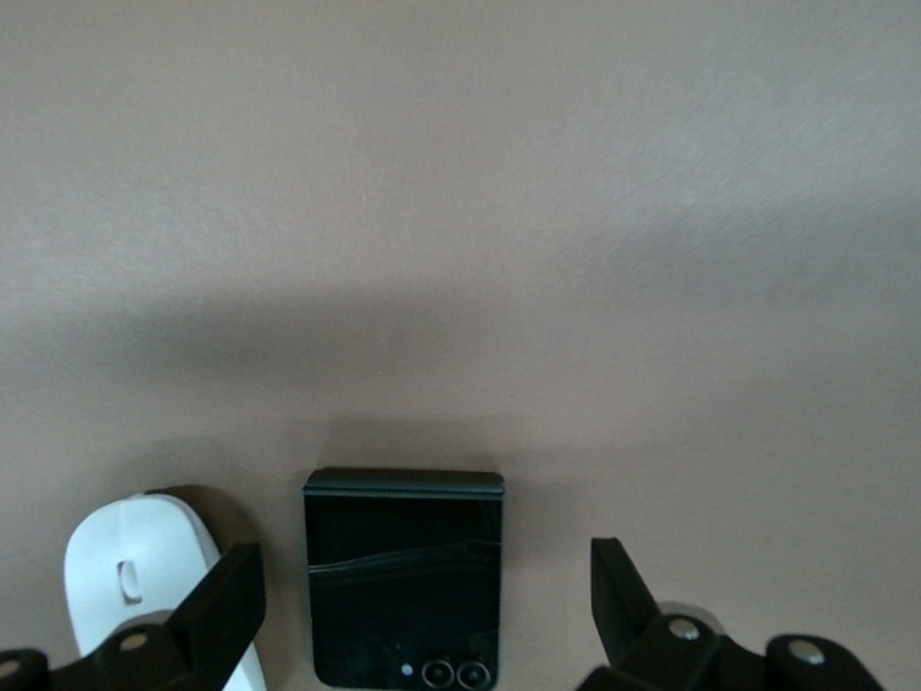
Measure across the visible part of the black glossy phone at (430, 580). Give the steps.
Real size ≈ 6.9 cm
Opposite edges: (308, 577), (500, 583)
Size in pixels = √((500 - 308)² + (583 - 577)²) = 192 px
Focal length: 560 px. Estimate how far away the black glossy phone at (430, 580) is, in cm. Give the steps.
Depth = focal length × real size / size in pixels = 560 × 6.9 / 192 = 20.1 cm
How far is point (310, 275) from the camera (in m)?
0.20
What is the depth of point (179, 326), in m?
0.20
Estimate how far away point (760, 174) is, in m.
0.18
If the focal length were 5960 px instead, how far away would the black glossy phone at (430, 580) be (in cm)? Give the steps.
Depth = focal length × real size / size in pixels = 5960 × 6.9 / 192 = 214.2 cm
